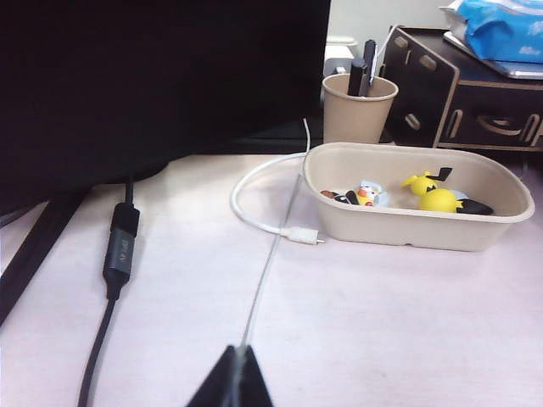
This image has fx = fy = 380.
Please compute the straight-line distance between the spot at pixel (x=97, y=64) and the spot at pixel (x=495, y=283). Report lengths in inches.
approximately 13.0 in
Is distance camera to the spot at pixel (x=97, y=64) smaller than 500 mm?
yes
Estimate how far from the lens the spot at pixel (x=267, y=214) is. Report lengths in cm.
approximately 36.0 cm
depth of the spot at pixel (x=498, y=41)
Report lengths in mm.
approximately 377 mm
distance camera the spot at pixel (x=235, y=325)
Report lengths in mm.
approximately 258 mm
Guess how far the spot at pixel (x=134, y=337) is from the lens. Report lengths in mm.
approximately 246 mm
